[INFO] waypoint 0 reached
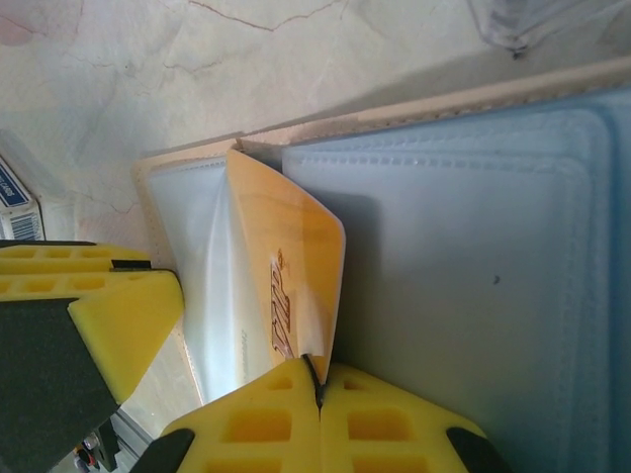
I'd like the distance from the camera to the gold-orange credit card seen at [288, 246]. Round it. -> 9 cm
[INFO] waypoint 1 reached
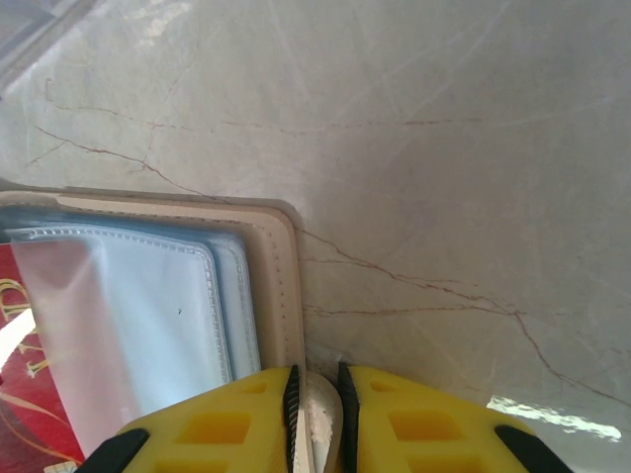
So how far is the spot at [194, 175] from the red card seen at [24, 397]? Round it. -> 9 cm
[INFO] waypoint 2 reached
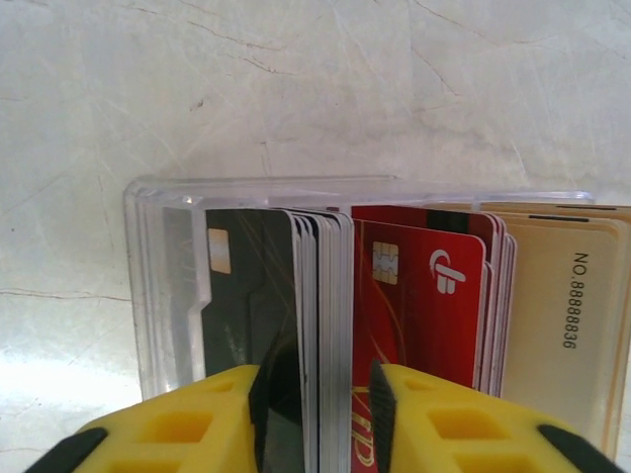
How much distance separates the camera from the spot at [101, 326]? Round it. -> 13 cm
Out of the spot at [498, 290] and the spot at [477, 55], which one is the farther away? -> the spot at [477, 55]
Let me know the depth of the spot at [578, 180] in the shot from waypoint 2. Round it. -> 19 cm
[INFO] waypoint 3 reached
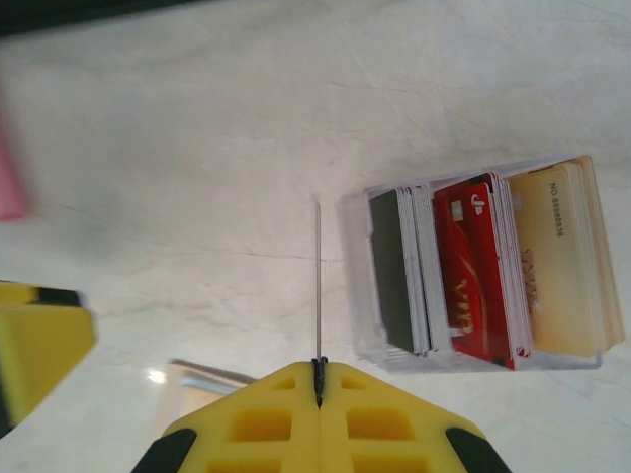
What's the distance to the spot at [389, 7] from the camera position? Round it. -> 27 cm
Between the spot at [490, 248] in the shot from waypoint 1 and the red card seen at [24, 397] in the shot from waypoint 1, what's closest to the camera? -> the spot at [490, 248] in the shot from waypoint 1
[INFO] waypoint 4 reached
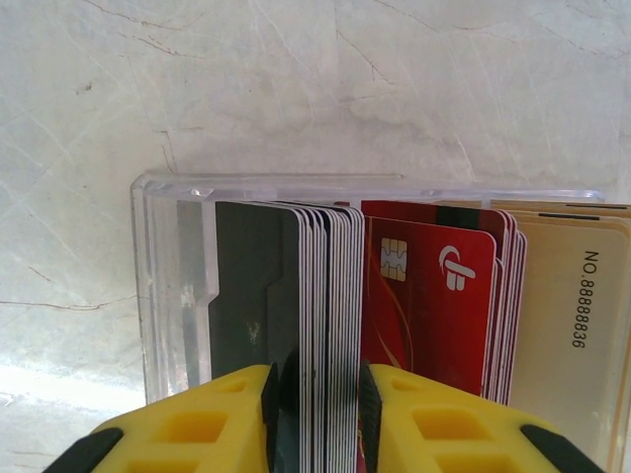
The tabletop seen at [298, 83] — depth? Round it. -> 13 cm
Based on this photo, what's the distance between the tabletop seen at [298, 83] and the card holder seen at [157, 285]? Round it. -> 8 cm
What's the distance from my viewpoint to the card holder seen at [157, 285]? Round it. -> 13 cm
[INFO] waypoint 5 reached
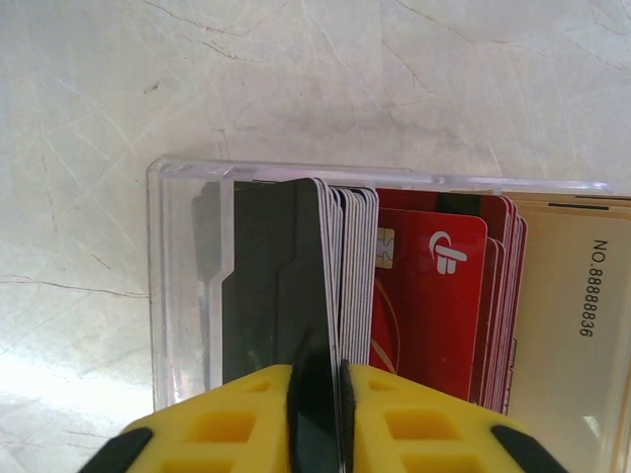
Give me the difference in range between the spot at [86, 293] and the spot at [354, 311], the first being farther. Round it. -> 3 cm
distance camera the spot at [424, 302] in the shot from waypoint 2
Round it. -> 9 cm
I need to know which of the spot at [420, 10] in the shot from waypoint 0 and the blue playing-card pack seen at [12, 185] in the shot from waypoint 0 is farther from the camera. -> the blue playing-card pack seen at [12, 185] in the shot from waypoint 0
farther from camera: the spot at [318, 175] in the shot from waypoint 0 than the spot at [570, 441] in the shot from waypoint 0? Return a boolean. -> true
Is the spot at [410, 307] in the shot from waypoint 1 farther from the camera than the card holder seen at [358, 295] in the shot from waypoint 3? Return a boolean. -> false
